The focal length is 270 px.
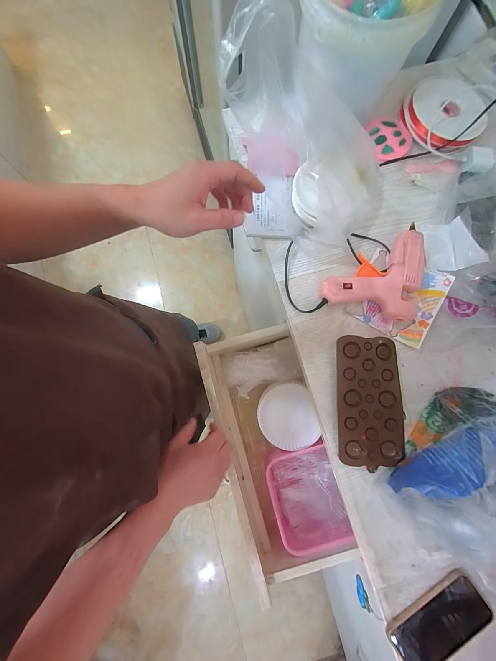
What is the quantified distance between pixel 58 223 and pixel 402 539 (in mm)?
644

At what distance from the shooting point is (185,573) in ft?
3.782

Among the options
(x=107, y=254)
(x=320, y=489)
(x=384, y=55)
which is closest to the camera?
(x=384, y=55)

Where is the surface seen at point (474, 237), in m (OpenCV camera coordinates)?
(0.390, -0.160, 0.478)

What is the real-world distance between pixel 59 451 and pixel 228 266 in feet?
4.527

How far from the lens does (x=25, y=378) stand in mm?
182

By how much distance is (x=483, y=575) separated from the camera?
383 millimetres

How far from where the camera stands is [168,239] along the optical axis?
161.4cm

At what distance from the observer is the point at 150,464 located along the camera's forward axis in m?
0.275

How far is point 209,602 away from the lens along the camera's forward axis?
1.162m

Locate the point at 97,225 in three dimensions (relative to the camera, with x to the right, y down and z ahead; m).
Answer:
(-0.181, -0.125, 0.320)

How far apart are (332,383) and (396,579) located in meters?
0.305

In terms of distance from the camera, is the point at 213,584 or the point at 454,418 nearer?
the point at 454,418

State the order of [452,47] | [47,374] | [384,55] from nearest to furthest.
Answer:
[47,374] < [384,55] < [452,47]

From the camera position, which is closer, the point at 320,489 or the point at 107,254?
the point at 320,489

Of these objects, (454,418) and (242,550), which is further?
(242,550)

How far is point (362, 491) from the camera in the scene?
0.427 m

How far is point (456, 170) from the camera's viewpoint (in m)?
0.541

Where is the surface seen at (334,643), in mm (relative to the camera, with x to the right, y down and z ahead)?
(377, 1362, 1149)

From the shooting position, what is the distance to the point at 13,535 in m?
0.167

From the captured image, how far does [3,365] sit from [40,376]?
0.077ft

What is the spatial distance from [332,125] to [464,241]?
30.6cm

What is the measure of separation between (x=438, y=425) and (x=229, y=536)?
1.203 metres
